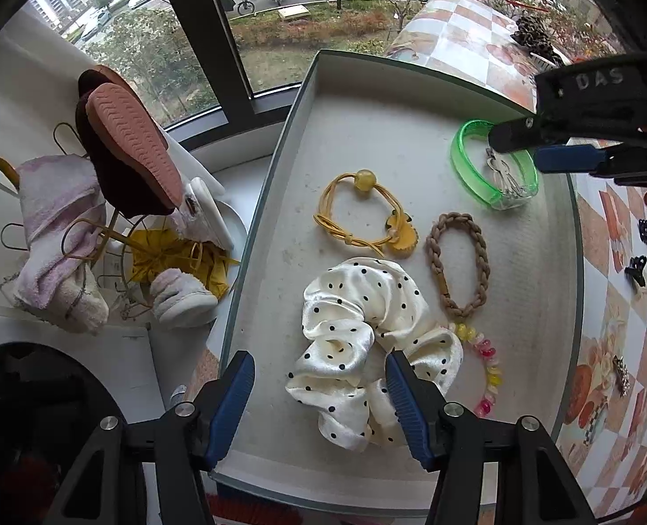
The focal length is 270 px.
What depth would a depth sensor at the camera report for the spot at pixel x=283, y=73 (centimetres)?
Approximately 66.1 cm.
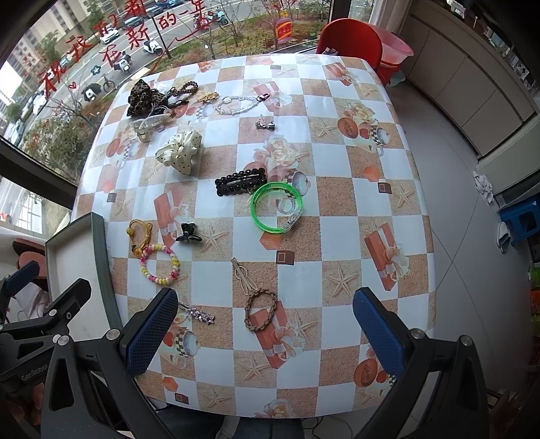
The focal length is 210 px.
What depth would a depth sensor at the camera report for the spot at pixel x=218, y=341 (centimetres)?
Approximately 27.1 cm.
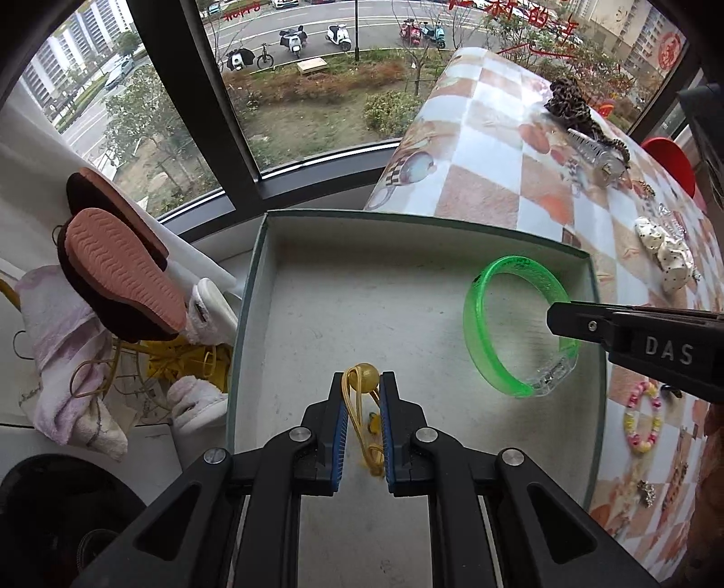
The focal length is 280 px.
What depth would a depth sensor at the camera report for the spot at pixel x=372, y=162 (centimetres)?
Approximately 67.7 cm.
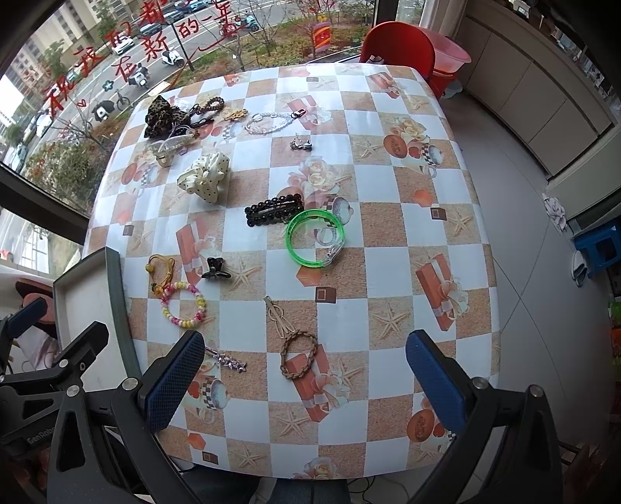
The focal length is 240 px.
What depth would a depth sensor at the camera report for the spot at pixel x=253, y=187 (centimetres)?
Approximately 33.9 cm.
